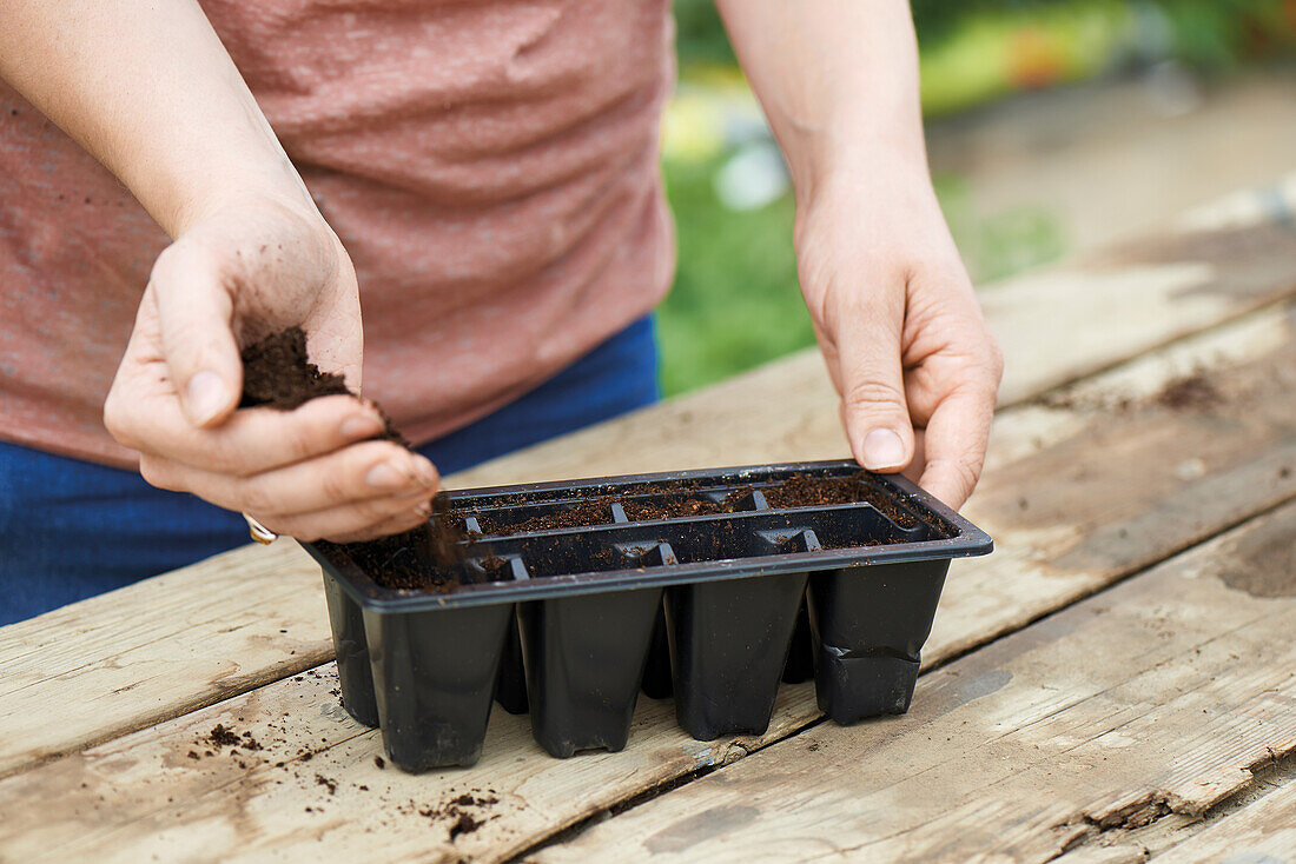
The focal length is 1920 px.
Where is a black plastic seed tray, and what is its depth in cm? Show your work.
Pixel: (648, 611)
Opposite edges: (337, 658), (990, 550)
Apparent span = sqrt((990 - 337)**2 + (658 - 550)**2) = 662 px
Physical span ~ 22.5 cm
Depth = focal length * physical span / apparent span = 1920 * 22.5 / 662 = 65.3 cm
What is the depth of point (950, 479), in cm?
74.2
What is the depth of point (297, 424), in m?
0.577
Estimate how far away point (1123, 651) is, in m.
0.722
